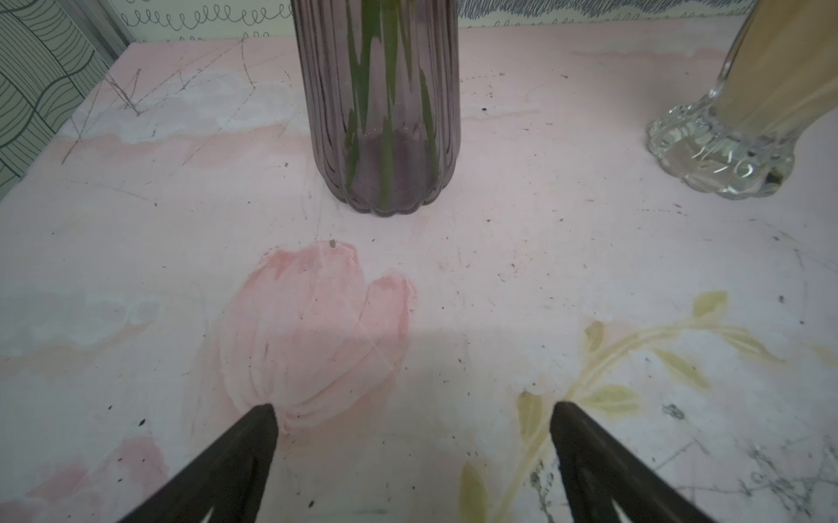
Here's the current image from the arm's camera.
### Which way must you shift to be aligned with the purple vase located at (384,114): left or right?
left

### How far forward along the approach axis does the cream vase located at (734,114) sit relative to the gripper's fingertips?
0.150 m

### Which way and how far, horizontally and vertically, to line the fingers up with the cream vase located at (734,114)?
right: 0.213 m / up: 0.078 m

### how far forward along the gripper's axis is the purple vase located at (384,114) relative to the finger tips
0.101 m

